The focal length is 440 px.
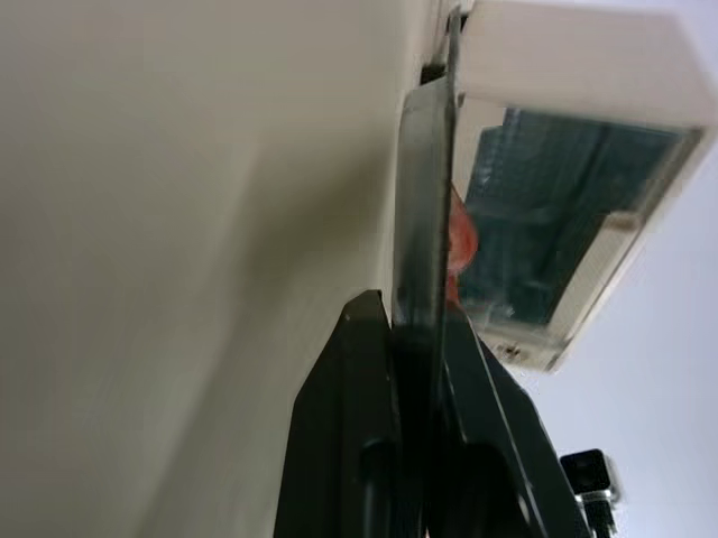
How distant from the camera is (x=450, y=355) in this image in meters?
0.066

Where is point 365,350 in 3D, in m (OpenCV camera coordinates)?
(0.001, 0.012, 0.068)

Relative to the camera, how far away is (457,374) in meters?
0.063

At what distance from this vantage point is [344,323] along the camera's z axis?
0.076 metres

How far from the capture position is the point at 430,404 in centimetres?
6.1

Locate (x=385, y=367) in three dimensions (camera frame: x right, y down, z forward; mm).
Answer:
(4, 14, 66)

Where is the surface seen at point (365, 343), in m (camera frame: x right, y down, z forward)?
(0.001, 0.012, 0.070)

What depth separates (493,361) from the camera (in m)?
0.067

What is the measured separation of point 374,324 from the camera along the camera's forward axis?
75 mm

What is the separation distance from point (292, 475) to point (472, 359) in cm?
3.0

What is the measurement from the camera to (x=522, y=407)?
0.062 metres

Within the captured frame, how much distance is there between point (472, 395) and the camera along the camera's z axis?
61 millimetres

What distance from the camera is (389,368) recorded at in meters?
0.066
